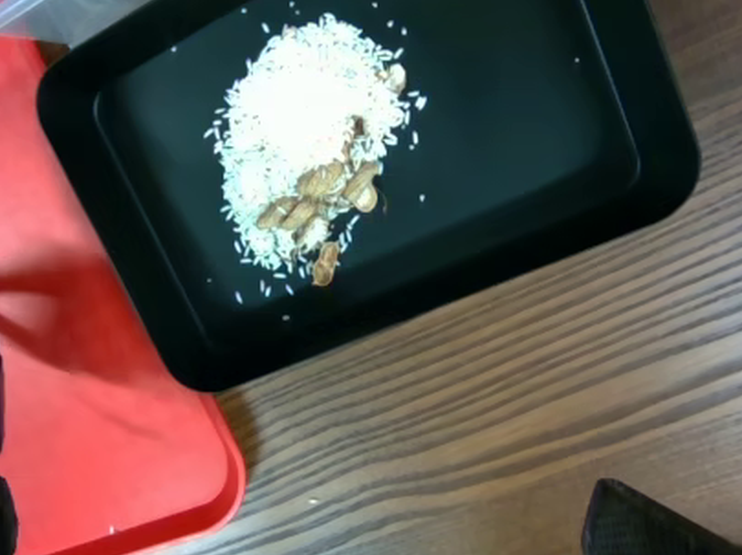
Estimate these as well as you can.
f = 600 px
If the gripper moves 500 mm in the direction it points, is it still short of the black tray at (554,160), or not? nope
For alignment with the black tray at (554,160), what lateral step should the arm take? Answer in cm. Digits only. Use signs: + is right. 12.4
